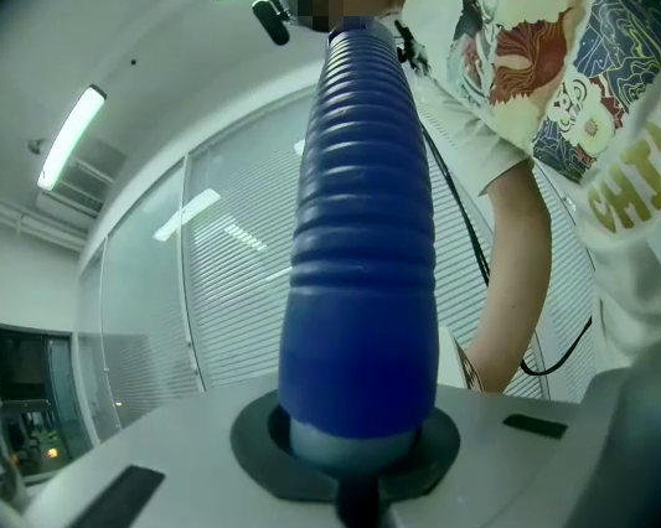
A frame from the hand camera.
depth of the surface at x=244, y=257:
0.732 m
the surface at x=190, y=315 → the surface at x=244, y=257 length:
0.382 m
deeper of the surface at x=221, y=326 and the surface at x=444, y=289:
The surface at x=221, y=326
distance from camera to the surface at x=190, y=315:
0.715 m
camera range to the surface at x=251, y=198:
0.803 m
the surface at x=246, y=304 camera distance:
0.680 m
